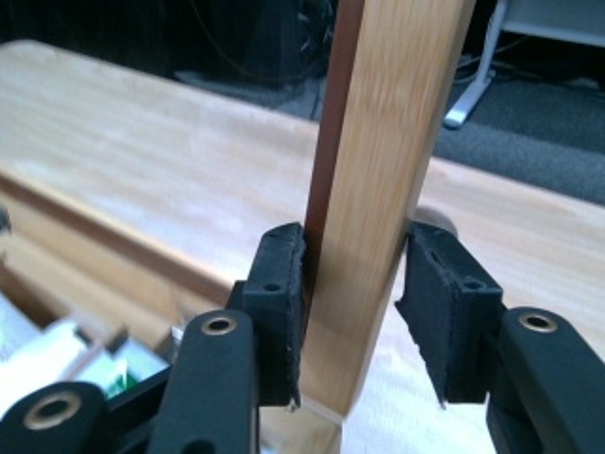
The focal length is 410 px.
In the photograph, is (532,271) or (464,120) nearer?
(532,271)

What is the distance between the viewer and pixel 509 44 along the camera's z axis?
1719 mm

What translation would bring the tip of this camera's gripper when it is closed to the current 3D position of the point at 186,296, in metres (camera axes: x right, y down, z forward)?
(-0.052, 0.017, 0.027)

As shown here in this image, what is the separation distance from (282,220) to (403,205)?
20.7 cm

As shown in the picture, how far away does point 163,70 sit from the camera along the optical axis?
149.5 cm

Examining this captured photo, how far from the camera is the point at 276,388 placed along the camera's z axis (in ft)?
0.251

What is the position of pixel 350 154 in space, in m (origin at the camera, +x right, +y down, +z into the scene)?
(0.010, -0.015, 0.084)

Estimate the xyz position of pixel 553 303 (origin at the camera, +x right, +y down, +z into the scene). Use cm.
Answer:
(14.5, 4.4, 23.0)

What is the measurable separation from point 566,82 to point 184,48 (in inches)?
62.67

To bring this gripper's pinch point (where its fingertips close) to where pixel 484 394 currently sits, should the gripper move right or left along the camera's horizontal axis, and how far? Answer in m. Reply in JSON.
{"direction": "right", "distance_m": 0.021}

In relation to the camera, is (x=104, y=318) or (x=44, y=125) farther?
(x=44, y=125)

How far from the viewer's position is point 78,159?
0.344 metres

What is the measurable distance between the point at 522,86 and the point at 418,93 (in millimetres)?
1998

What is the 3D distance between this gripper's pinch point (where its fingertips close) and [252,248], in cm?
16.3

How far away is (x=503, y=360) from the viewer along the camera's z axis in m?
0.067

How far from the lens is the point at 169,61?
4.831 ft

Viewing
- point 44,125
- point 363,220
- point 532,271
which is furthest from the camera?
point 44,125

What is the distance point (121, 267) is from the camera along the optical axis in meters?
0.151

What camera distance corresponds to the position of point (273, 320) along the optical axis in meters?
0.073

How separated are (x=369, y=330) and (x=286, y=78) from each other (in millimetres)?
1646

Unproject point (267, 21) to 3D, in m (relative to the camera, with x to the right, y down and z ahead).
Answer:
(-0.121, -0.721, 1.445)

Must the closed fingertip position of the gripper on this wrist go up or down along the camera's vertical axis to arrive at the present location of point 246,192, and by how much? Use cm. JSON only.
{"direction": "up", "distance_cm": 3.3}

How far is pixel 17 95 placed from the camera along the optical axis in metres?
0.421

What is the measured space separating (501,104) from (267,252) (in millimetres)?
1817

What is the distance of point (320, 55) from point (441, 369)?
1.803 m

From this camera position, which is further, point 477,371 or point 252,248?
point 252,248

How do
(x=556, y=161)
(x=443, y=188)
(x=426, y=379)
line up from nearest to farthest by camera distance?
1. (x=426, y=379)
2. (x=443, y=188)
3. (x=556, y=161)
